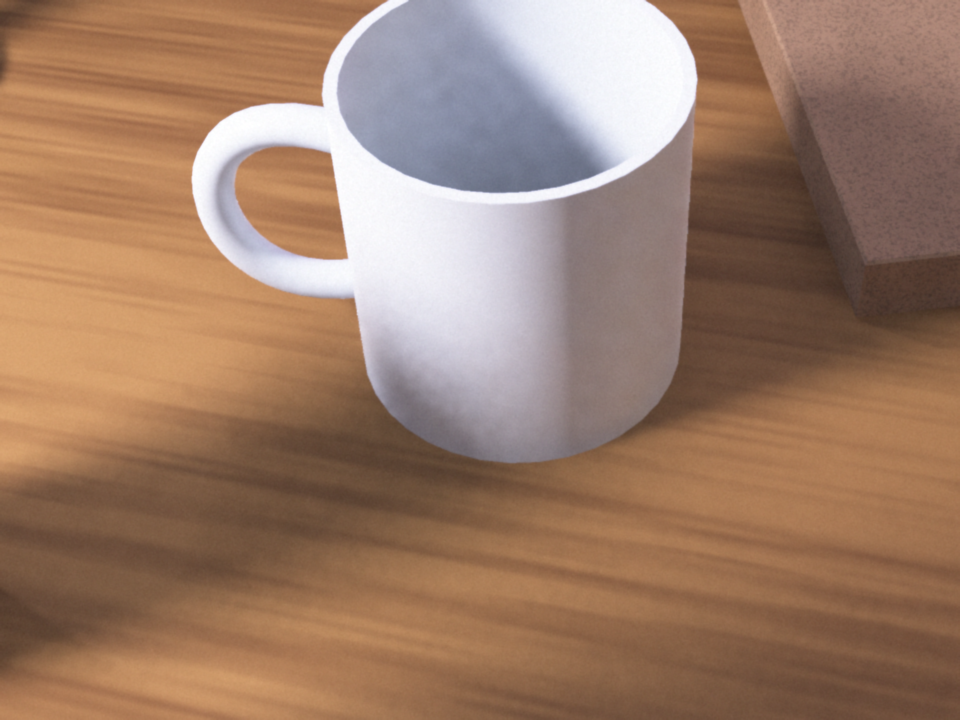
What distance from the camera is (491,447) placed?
0.378m

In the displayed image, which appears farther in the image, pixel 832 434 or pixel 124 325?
pixel 124 325

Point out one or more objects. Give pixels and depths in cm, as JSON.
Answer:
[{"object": "mug", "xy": [490, 275], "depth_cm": 33.4}]

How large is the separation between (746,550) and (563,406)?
53 millimetres

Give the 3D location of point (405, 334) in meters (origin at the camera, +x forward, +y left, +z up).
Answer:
(0.361, 0.017, 0.006)

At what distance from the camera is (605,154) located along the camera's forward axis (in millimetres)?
401

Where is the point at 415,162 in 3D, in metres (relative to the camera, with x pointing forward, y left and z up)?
(0.401, 0.016, 0.050)

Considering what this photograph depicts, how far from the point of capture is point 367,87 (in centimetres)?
36.9

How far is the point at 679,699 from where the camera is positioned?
1.102 feet

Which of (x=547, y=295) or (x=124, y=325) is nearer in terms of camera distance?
(x=547, y=295)

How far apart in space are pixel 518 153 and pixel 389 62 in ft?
0.171

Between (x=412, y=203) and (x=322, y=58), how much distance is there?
0.182 m

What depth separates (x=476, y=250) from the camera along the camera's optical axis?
32.9cm

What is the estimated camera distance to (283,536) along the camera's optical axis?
0.370 m

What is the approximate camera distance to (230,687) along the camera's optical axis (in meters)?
0.344

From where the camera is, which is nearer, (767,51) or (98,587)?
(98,587)

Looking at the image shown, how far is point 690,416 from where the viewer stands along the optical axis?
388 mm

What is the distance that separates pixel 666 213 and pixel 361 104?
0.079 metres
